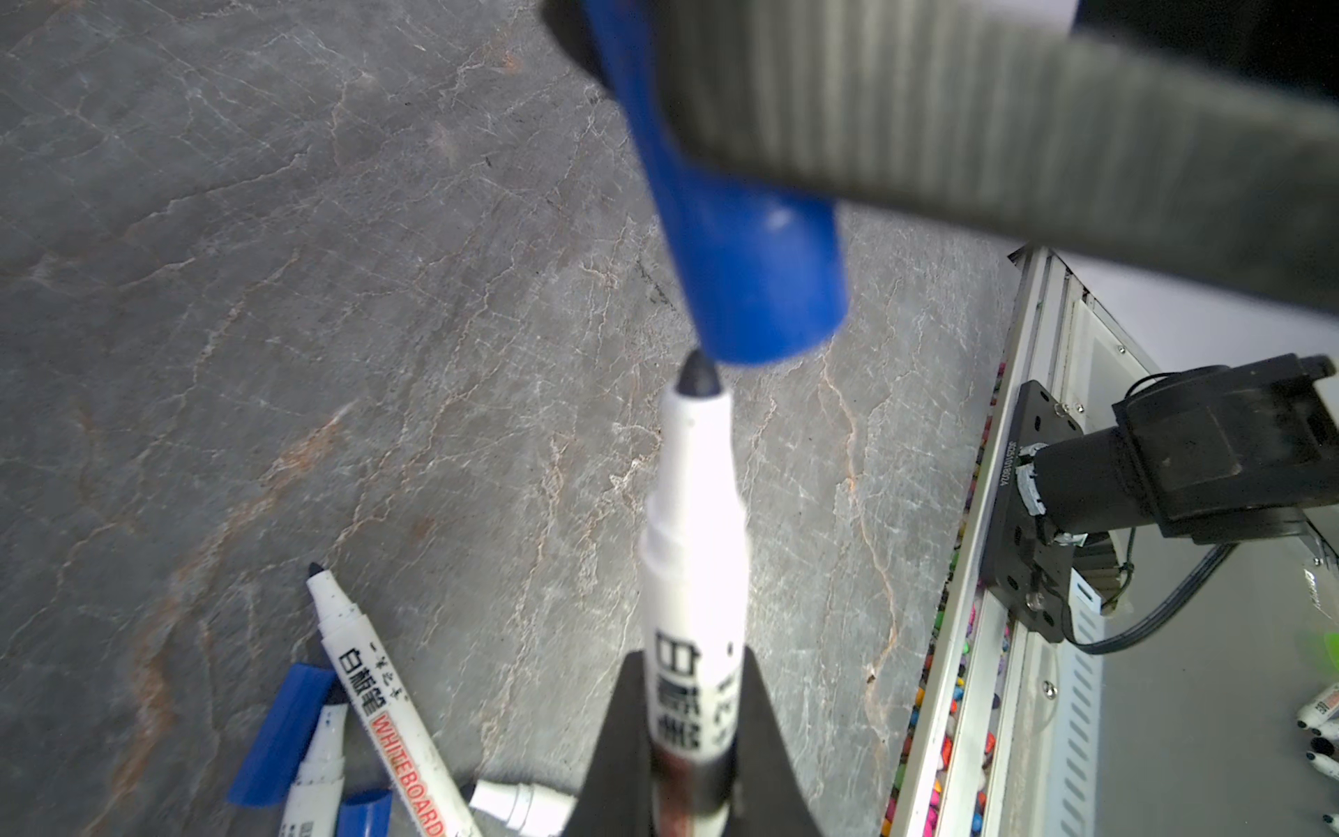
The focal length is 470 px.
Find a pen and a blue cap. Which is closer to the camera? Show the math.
Pen: pixel (694, 538), depth ≈ 5.4 cm
Blue cap: pixel (365, 812), depth ≈ 14.4 cm
Depths: 5.4 < 14.4
Closer: pen
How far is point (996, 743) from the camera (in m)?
0.275
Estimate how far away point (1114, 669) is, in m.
0.335
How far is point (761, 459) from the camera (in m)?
0.266
